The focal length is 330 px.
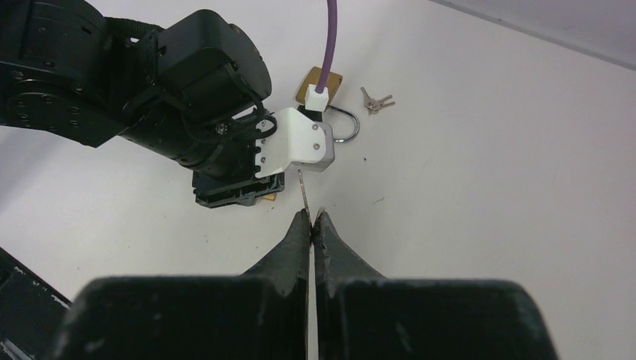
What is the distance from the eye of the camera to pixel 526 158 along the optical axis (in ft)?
1.50

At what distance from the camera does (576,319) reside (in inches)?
14.71

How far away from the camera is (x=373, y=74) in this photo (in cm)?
52.3

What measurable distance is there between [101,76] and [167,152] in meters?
0.08

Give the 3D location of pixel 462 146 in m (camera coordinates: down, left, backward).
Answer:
(-0.050, -0.211, -0.467)

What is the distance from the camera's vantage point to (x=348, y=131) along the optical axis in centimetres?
48.2

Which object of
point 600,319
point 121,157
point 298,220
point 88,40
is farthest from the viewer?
point 121,157

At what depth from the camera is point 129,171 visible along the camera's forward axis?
468 millimetres

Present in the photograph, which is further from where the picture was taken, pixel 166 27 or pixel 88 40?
pixel 166 27

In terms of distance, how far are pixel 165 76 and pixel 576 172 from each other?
520 millimetres

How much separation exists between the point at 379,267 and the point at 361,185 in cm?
11.2

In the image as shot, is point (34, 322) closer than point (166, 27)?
Yes

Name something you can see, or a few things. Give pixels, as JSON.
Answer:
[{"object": "thin silver key", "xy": [302, 187]}]

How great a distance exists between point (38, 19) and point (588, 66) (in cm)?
68.9

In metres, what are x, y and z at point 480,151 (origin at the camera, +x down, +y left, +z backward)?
(-0.042, -0.235, -0.463)

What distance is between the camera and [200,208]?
0.44m

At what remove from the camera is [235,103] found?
0.23 metres

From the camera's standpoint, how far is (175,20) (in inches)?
23.04
